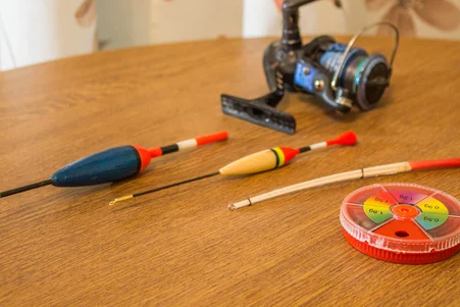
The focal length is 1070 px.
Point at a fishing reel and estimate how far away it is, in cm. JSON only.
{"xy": [317, 62], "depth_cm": 65.4}
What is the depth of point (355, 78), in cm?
63.1
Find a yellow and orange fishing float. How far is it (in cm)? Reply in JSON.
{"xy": [256, 162], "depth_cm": 56.5}
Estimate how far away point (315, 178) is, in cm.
56.2
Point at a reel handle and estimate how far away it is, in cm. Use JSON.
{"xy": [298, 1], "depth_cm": 65.8}
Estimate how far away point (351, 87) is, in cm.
63.2
